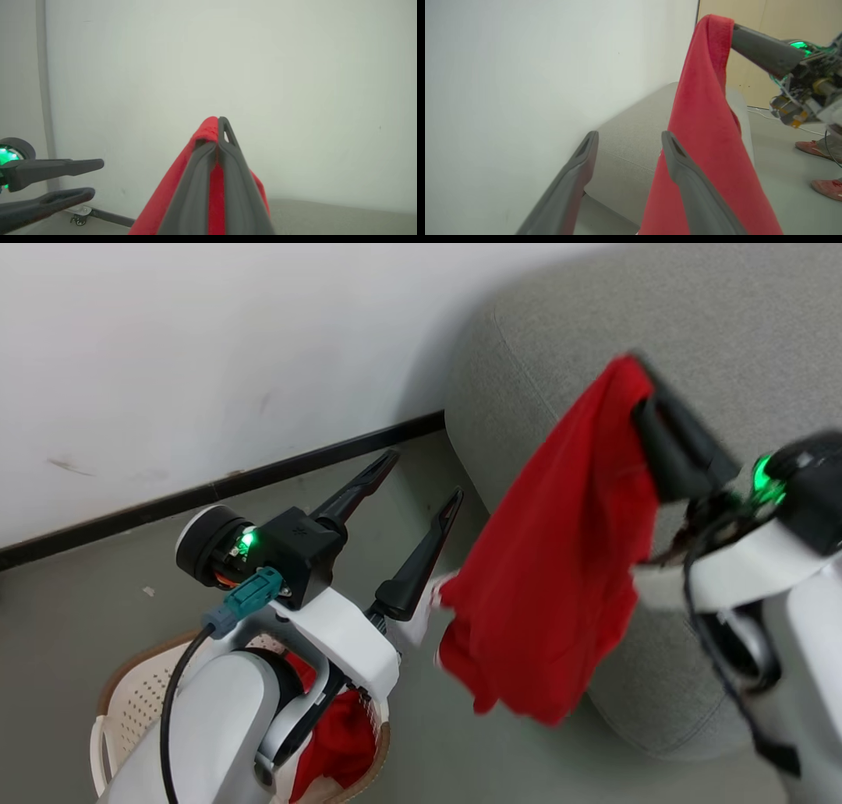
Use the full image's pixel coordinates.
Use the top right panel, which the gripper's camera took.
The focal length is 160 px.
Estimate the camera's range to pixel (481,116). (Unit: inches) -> Roughly 14.1 inches from the viewpoint.
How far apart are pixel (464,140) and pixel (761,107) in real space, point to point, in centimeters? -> About 221.1 centimeters.
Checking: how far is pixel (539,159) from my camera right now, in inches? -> Maybe 20.3 inches.
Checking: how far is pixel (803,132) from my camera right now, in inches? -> 52.7 inches.
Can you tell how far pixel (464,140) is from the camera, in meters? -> Pixel (464,140) sits about 0.340 meters away.
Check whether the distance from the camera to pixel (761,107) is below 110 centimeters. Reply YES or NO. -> NO
